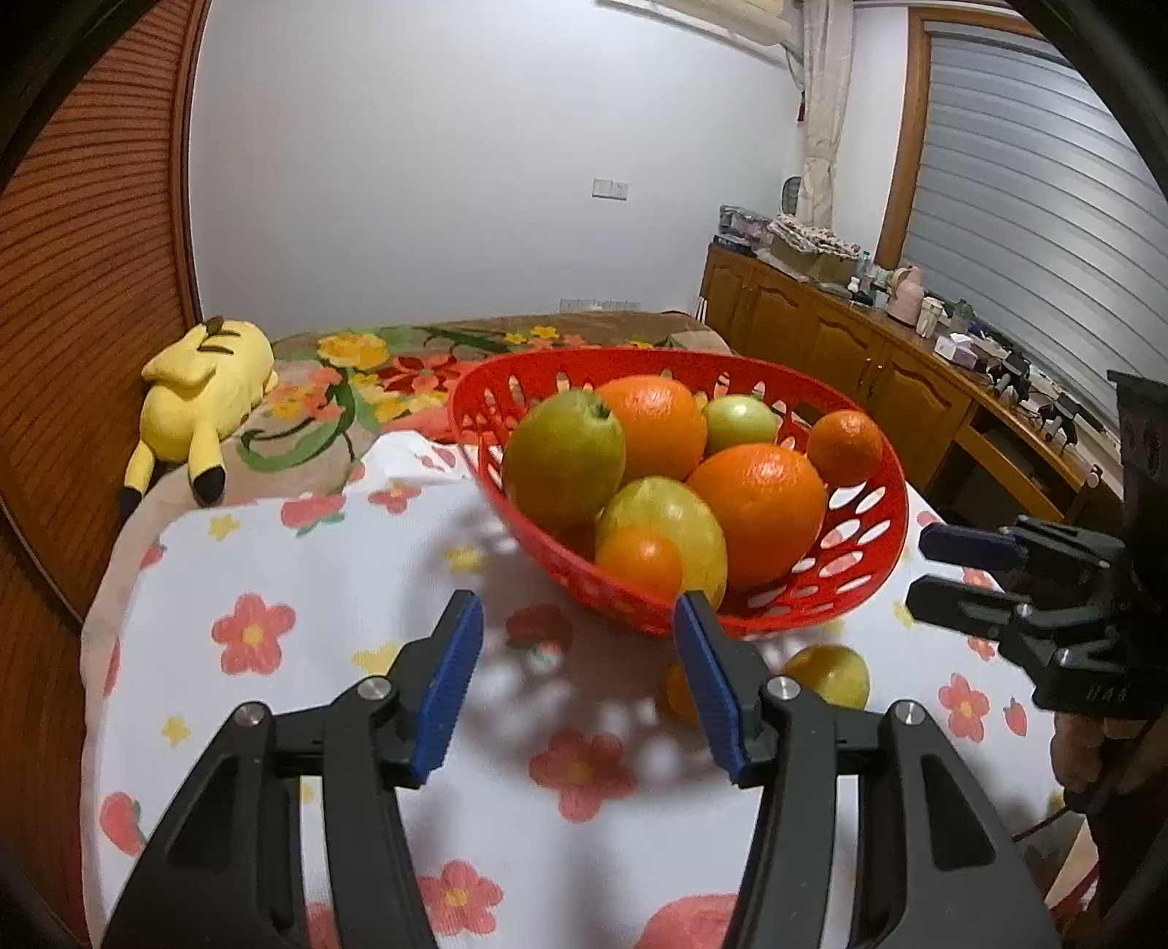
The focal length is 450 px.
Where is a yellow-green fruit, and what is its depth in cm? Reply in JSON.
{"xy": [655, 502], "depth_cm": 18.9}
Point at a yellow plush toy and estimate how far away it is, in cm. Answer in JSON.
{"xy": [217, 374], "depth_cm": 61.3}
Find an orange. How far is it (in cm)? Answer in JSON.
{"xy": [764, 492], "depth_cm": 20.9}
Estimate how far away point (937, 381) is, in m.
1.047
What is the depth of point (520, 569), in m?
0.254
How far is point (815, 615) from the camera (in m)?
0.142
